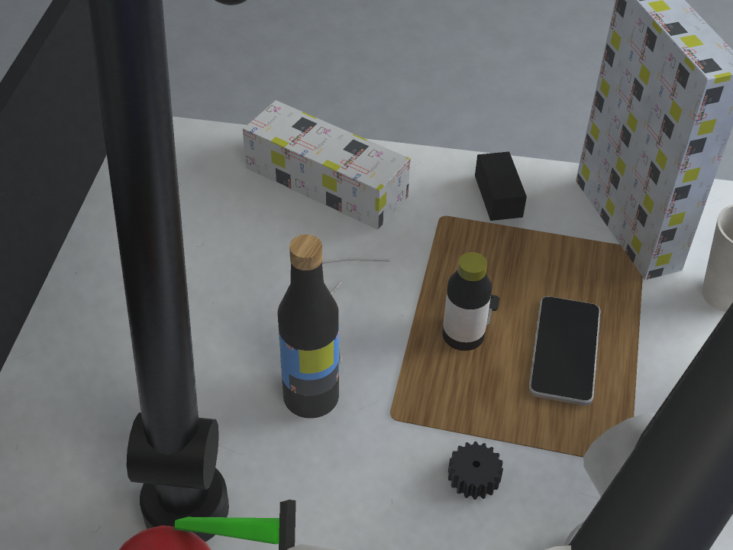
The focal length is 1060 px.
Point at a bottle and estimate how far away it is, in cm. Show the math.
Position in the image: (308, 334)
Endpoints: (279, 326), (338, 326)
Size in pixels = 338 - 279 = 59 px
Actual size ≈ 5.8 cm
Distance = focal length · actual size / size in pixels = 1060 · 5.8 / 59 = 104.2 cm
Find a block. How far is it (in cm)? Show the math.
Position in the image: (500, 186)
Endpoints: (489, 153), (511, 218)
Size in pixels = √((511 - 489)² + (218 - 153)²) = 69 px
Actual size ≈ 9.1 cm
Distance = focal length · actual size / size in pixels = 1060 · 9.1 / 69 = 139.8 cm
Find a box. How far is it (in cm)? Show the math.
Position in the image: (327, 163)
Endpoints: (246, 127), (405, 199)
Size in pixels = √((405 - 246)² + (199 - 127)²) = 175 px
Actual size ≈ 22.0 cm
Distance = focal length · actual size / size in pixels = 1060 · 22.0 / 175 = 133.3 cm
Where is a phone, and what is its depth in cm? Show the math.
Position in the image: (565, 351)
Endpoints: (534, 346), (596, 354)
Size in pixels = √((596 - 534)² + (354 - 346)²) = 63 px
Actual size ≈ 6.9 cm
Distance = focal length · actual size / size in pixels = 1060 · 6.9 / 63 = 116.1 cm
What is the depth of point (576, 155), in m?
2.346
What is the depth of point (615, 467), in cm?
85.7
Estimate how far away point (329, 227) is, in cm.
131.2
